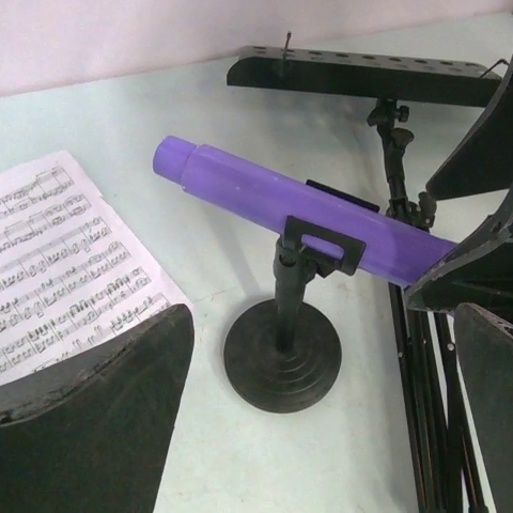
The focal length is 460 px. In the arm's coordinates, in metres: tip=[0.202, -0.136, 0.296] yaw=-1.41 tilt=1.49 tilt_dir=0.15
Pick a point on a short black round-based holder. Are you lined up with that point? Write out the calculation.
Short black round-based holder: at (283, 346)
Spot straight below the gripper: (286, 475)
Gap right in the picture: about -0.009 m
Gap up in the picture: about 0.104 m
Picture right, in the arm's axes = (cos(yaw), sin(yaw)) = (cos(-1.41), sin(-1.41)) = (0.160, -0.987)
Picture up, in the arm's axes = (-sin(yaw), cos(yaw)) = (0.987, 0.160)
Move = gap right * picture right + gap up * picture up = -0.009 * (0.160, -0.987) + 0.104 * (0.987, 0.160) = (0.101, 0.026) m
Target = tip + move = (0.202, -0.136) + (0.101, 0.026) = (0.303, -0.110) m
Distance to move = sqrt(0.101^2 + 0.026^2) = 0.104 m
Lined up (within 0.02 m)? 0.104 >= 0.02, so no
